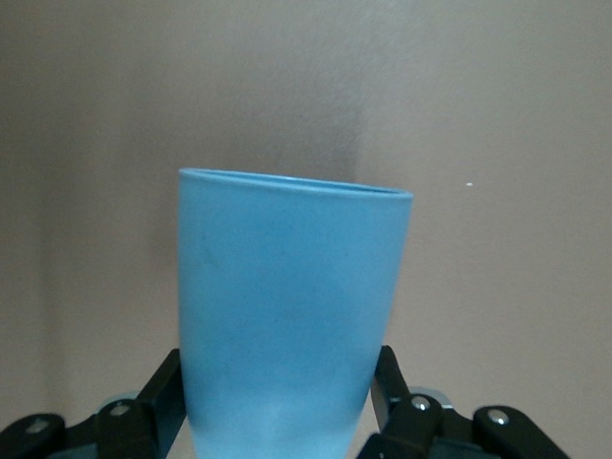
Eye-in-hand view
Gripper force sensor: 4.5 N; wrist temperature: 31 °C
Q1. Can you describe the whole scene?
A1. A plain light blue cup is in the middle, wider at the rim than lower down. Black jointed gripper fingers with silver screws reach in on either side of it. The background is a bare grey-beige surface with soft shadows and a tiny white speck on the right.

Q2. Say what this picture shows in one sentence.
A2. A light blue cup stands between the two black fingers of a gripper, with a plain greyish wall or surface behind it.

Q3. Where along the depth axis is the surface at x=260, y=398, counting from the camera, in inches?
A3. 4.6

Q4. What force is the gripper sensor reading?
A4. It reads 4.5 N.

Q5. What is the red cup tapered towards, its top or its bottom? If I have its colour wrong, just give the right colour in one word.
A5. Blue

Q6. Which one is more in the foreground, the cup @ x=290, y=299 or the surface at x=168, y=0?
A6. cup @ x=290, y=299

